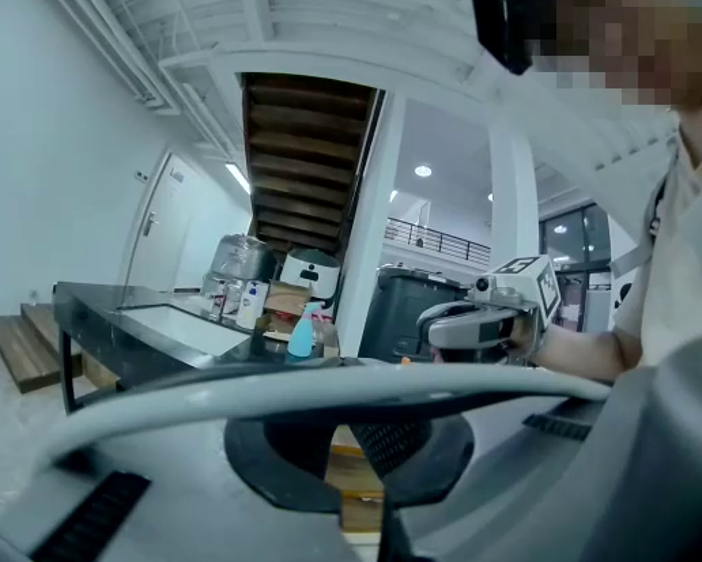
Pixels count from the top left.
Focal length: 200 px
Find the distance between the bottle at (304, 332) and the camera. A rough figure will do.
Its depth is about 0.7 m.
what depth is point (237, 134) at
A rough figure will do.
Roughly 2.0 m from the viewpoint.
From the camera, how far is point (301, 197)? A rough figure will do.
I'd estimate 2.4 m.
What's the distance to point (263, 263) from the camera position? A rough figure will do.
1.9 m from the camera.
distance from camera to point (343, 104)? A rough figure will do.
1.4 m.
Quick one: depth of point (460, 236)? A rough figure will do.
Looks like 7.2 m.
